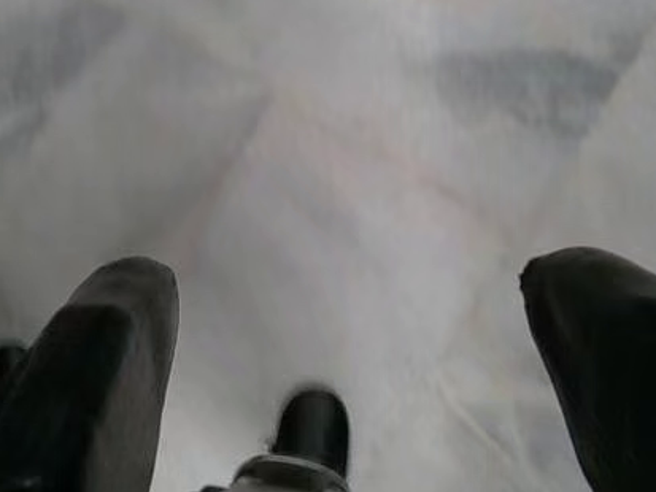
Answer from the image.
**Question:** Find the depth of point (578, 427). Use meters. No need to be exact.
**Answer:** 0.09 m

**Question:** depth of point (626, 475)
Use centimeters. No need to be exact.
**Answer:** 8 cm

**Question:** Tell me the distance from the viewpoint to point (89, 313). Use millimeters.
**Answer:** 72 mm

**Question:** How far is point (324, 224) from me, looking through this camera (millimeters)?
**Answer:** 635 mm

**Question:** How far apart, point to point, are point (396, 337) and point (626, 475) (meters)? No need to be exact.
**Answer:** 0.56 m

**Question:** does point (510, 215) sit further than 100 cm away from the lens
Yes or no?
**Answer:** No

